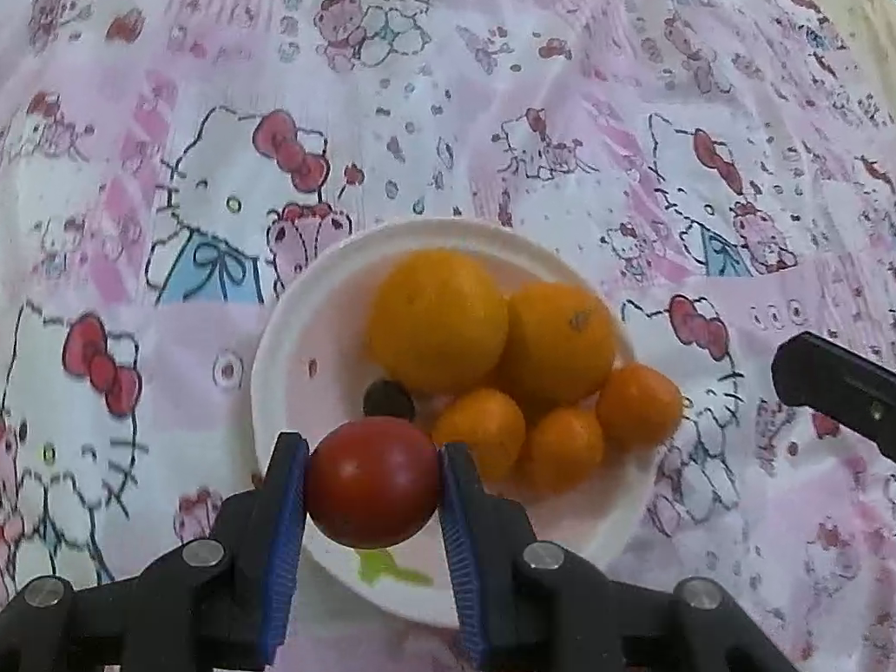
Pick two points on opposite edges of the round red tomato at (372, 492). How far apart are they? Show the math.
Actual size ≈ 2.9 cm
Edge pixels: (369, 416), (375, 549)
Apparent size = √((375 − 369)² + (549 − 416)²) = 133 px
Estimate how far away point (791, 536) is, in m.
0.233
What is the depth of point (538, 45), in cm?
37.0
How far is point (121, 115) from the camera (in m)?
0.280
